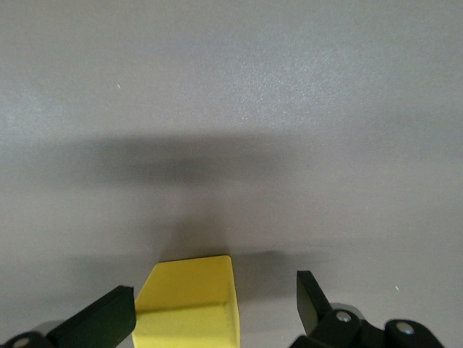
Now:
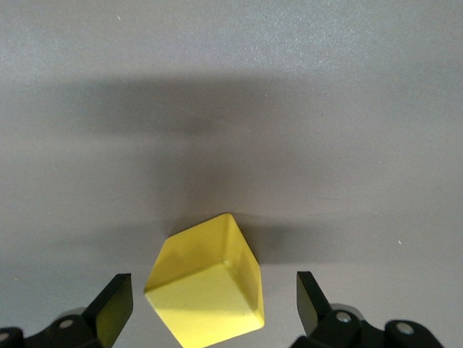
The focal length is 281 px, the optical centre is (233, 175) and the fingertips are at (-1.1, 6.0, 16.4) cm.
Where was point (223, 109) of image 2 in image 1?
[214, 163]
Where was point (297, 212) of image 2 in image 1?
[290, 253]
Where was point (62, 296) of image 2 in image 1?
out of view
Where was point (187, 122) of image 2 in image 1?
[180, 177]
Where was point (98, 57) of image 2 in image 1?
[99, 120]
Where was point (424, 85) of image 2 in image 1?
[398, 135]
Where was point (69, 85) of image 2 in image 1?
[69, 146]
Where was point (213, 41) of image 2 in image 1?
[204, 104]
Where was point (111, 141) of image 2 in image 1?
[107, 197]
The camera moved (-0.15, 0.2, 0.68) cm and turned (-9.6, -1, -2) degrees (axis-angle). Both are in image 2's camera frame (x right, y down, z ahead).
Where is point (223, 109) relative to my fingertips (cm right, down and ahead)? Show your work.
Same point in image 1: (214, 163)
Lens distortion: small
Without the rotation = (214, 163) rotated by (9.6, 1, 2) degrees = (220, 114)
Shift in y = 114 - 109 = 5 px, too small to triangulate
Depth by eye ≈ 15.7 cm
Right of the camera = (x - centre x) * depth / focal length = (223 - 233) * 15.7 / 281 = -0.6 cm
Down from the camera = (y - centre y) * depth / focal length = (109 - 175) * 15.7 / 281 = -3.7 cm
From the fingertips = (right, down, depth) - fingertips = (-0.6, -3.7, 15.7) - (-1.1, 6.0, 16.4) = (0.5, -9.7, -0.7) cm
If I closed now, would that point be between the fingertips? no
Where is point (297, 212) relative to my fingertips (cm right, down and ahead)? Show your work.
Same point in image 1: (290, 253)
Lens distortion: small
Without the rotation = (290, 253) rotated by (9.6, 1, 2) degrees = (291, 206)
Shift in x = 291 - 297 = -6 px, too small to triangulate
Depth by eye ≈ 17.7 cm
Right of the camera = (x - centre x) * depth / focal length = (297 - 233) * 17.7 / 281 = 4.0 cm
Down from the camera = (y - centre y) * depth / focal length = (212 - 175) * 17.7 / 281 = 2.3 cm
From the fingertips = (right, down, depth) - fingertips = (4.0, 2.3, 17.7) - (-1.1, 6.0, 16.4) = (5.1, -3.7, 1.3) cm
If I closed now, would that point be between the fingertips? no
